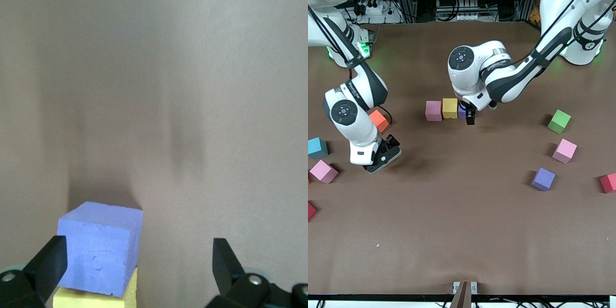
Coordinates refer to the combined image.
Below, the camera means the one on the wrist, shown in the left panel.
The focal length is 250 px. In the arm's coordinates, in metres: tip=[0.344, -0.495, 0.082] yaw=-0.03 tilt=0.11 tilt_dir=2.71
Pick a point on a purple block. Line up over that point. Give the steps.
Purple block: pixel (101, 246)
Going straight down, the gripper lands at: (155, 214)
Offset right in the picture ~ -0.036 m
Offset up in the picture ~ -0.009 m
Picture right, in the arm's axes = (cos(yaw), sin(yaw)) = (cos(-0.03), sin(-0.03)) = (1.000, -0.030)
Picture up, in the arm's axes = (-sin(yaw), cos(yaw)) = (0.030, 1.000)
Move = offset right * picture right + offset up * picture up = -0.036 * (1.000, -0.030) + (-0.009) * (0.030, 1.000) = (-0.036, -0.008) m
New position = tip + move = (0.344, -0.495) + (-0.036, -0.008) = (0.308, -0.503) m
Length of the move = sqrt((-0.036)**2 + (-0.008)**2) = 0.037 m
Lined up already (within 0.02 m)? 0.037 >= 0.02, so no
